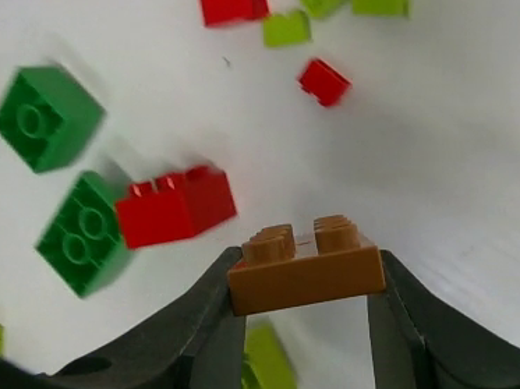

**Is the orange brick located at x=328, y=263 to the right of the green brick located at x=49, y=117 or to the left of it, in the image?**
right

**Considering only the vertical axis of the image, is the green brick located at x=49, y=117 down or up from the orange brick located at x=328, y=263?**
up

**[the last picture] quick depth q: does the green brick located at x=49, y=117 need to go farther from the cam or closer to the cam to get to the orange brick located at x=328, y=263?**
closer

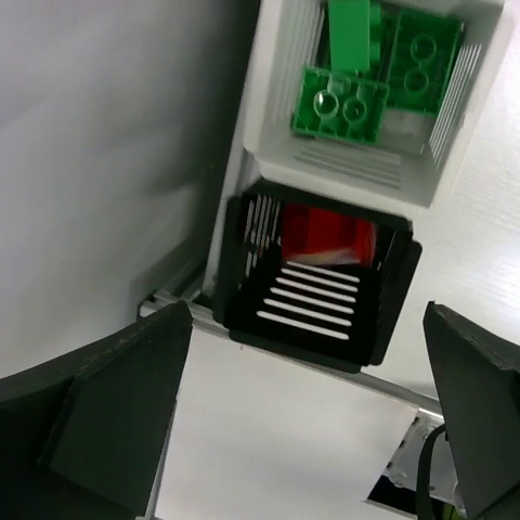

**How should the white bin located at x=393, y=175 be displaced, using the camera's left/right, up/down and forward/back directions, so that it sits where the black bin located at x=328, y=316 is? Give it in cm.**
left: 3.0 cm, down: 7.1 cm, forward: 3.8 cm

